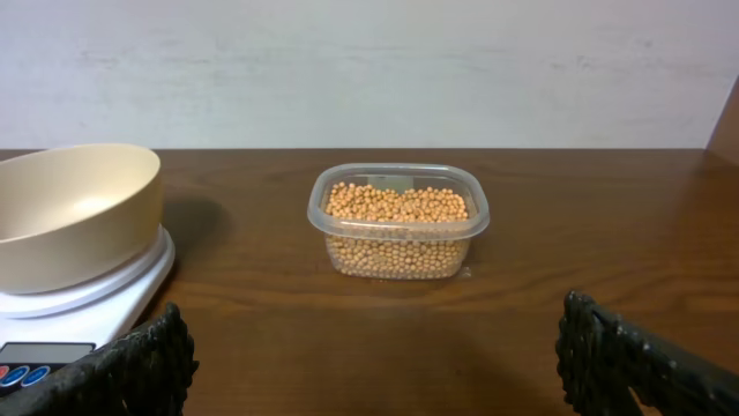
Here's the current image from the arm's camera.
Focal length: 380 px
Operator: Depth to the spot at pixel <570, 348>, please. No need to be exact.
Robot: 0.08 meters
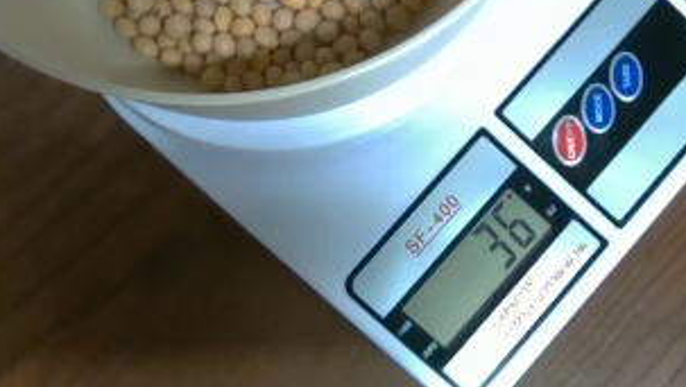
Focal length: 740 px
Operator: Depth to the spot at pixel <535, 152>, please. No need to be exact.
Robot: 0.24 meters
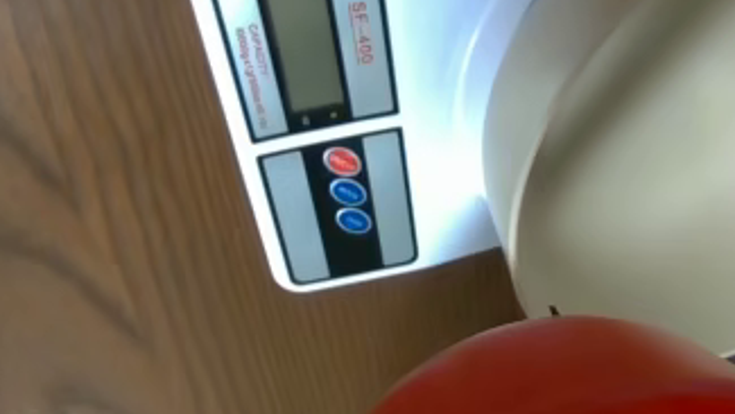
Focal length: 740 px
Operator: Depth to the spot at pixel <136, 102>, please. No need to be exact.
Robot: 0.27 meters
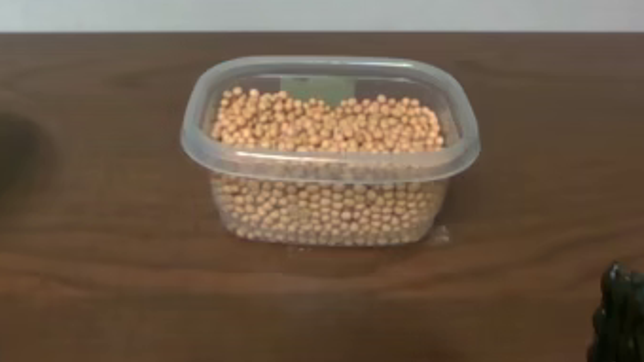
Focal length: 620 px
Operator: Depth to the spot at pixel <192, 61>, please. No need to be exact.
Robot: 0.55 meters
